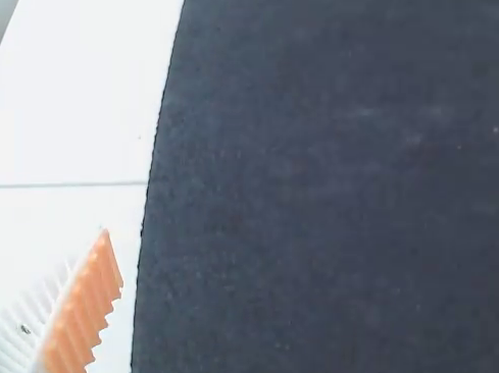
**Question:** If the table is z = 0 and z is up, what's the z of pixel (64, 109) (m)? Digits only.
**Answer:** 0.000

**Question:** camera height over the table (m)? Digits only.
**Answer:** 0.407

